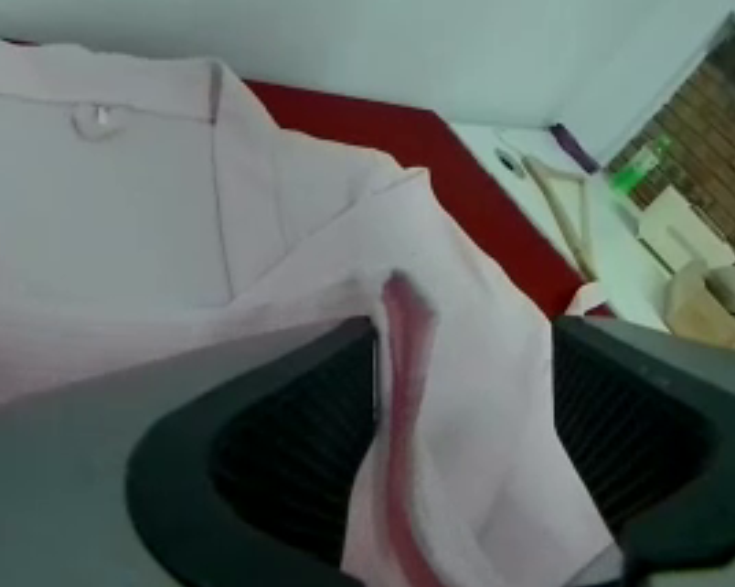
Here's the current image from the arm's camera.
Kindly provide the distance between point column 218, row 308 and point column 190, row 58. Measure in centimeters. 17.7 cm
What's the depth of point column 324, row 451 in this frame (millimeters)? 102 mm
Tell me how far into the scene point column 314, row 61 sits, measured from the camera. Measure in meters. 0.348 m
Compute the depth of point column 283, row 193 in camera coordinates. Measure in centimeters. 26.9 cm
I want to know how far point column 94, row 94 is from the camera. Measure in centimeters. 20.9 cm
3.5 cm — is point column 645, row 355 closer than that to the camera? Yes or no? no
